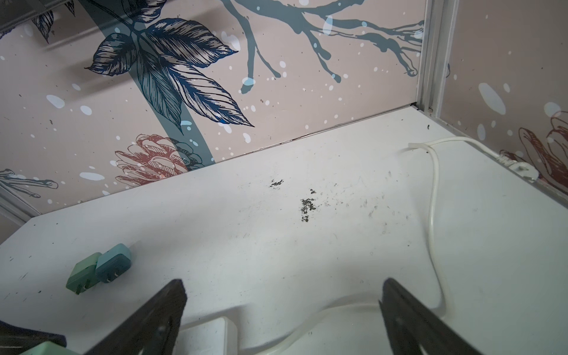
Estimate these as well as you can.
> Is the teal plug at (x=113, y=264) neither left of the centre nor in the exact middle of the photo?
no
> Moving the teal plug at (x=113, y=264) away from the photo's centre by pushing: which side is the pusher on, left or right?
right
